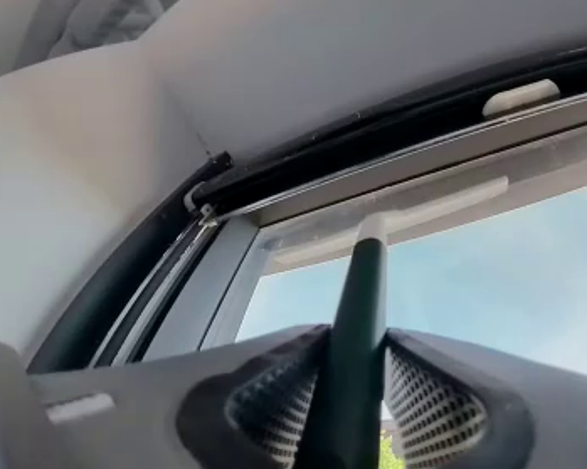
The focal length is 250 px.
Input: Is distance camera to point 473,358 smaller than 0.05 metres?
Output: no
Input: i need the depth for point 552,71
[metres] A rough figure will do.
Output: 0.13 metres
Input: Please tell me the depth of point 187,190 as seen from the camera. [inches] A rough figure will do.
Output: 14 inches
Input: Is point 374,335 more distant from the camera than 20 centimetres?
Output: no
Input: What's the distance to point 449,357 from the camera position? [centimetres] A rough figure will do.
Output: 7 centimetres
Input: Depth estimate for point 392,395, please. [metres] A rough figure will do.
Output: 0.09 metres
